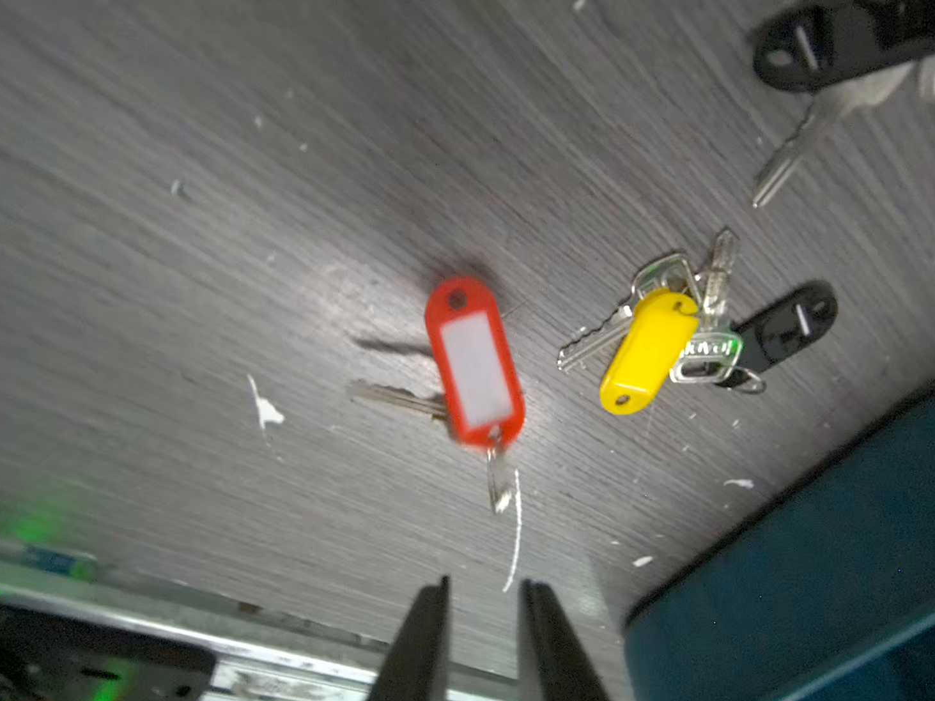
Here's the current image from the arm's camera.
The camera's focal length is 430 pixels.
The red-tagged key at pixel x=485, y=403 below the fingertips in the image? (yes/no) No.
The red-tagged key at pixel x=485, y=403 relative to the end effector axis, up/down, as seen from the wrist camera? Nudge it 2.5cm up.
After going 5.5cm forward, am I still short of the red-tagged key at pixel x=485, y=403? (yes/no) No
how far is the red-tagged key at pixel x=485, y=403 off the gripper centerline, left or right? It's 0.3cm right.
